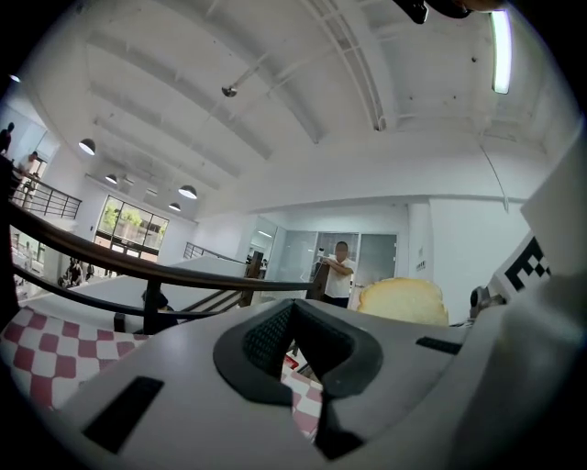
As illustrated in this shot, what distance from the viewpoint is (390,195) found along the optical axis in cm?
136.7

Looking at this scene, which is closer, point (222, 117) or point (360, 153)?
point (360, 153)

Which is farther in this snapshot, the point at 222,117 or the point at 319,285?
the point at 222,117

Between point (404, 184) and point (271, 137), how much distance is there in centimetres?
279.2

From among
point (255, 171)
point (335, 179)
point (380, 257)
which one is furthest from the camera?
point (255, 171)

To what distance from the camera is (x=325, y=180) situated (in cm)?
201.4

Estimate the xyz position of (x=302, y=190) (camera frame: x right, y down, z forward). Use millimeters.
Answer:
(167, -724, 2236)

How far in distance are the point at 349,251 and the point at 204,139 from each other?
4.824m

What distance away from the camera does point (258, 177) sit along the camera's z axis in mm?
3294

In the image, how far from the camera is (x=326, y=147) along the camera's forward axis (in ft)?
7.341

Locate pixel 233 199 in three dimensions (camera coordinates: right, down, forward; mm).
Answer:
(-1693, -993, 3762)

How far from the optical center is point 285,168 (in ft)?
8.967

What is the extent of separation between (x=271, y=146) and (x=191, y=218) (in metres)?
5.345

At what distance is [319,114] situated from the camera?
1945mm

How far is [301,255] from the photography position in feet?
14.044

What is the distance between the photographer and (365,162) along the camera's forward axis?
167.8cm

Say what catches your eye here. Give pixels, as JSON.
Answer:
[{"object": "bread", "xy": [403, 302]}]

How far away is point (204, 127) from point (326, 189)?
3244mm
